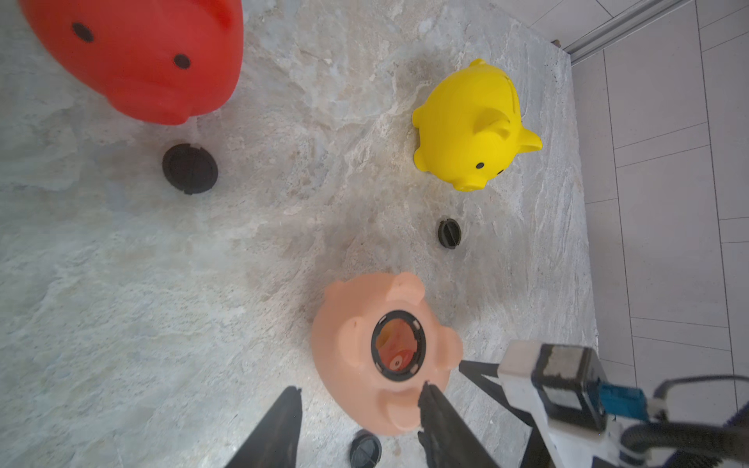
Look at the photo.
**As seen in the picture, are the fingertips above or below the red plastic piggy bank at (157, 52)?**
below

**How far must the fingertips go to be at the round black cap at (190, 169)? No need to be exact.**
195 mm

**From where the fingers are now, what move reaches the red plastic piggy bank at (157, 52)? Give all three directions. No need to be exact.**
103 mm to the left, 110 mm up, 96 mm forward

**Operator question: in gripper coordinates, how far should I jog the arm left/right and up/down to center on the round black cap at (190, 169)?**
130 mm to the left, 47 mm up

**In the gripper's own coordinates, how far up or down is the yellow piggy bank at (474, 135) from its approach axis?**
64 mm up

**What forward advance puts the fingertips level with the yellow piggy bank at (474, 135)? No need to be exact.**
203 mm

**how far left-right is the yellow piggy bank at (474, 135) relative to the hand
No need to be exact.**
106 mm to the right

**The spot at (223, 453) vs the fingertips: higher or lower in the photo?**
lower

